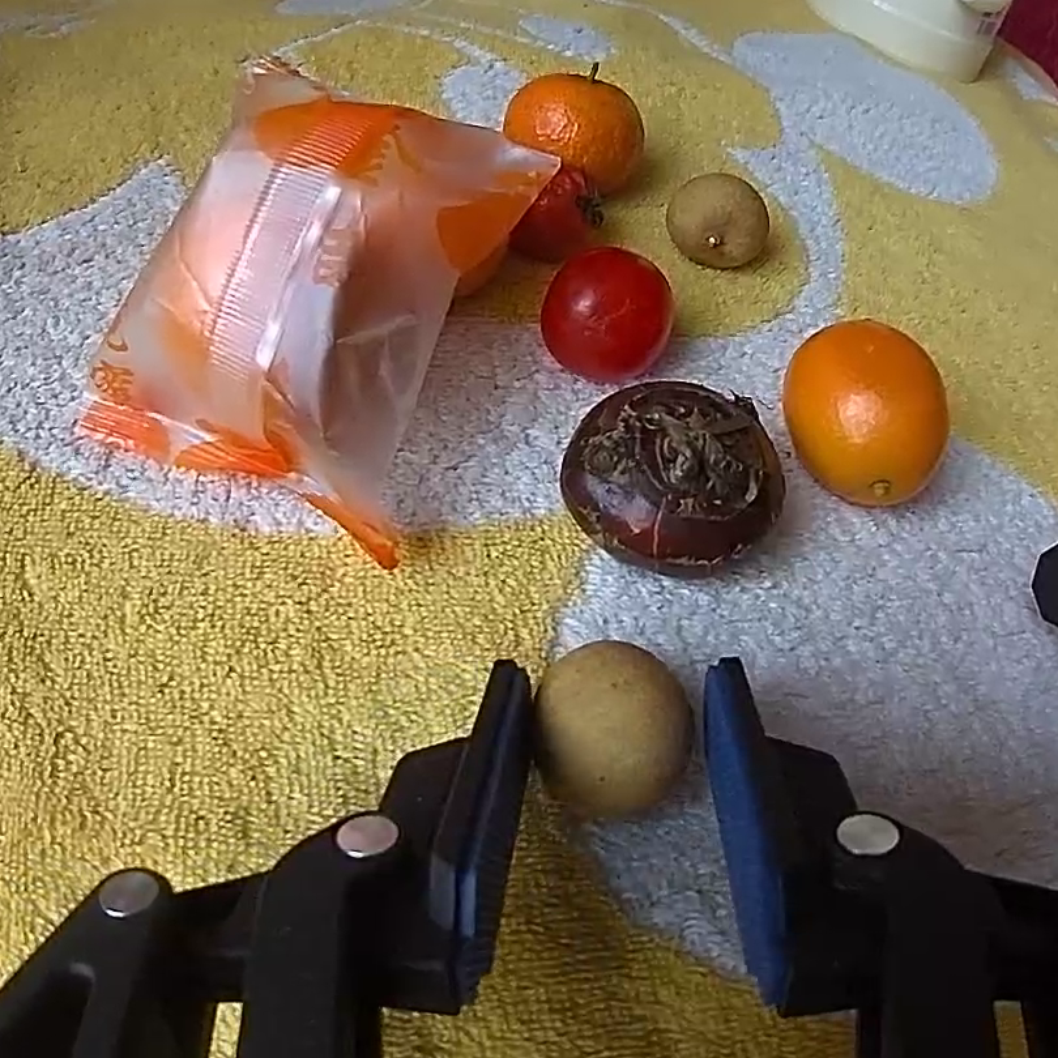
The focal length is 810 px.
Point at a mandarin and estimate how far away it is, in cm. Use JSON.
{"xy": [576, 129], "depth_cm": 20.4}
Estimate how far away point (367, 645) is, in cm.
13.1
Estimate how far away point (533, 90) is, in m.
0.208
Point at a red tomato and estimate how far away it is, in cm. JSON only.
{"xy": [609, 312], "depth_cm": 16.8}
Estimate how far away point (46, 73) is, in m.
0.208
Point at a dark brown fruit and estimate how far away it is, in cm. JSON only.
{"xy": [674, 476], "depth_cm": 14.2}
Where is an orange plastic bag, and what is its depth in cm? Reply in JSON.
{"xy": [312, 284], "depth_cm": 11.8}
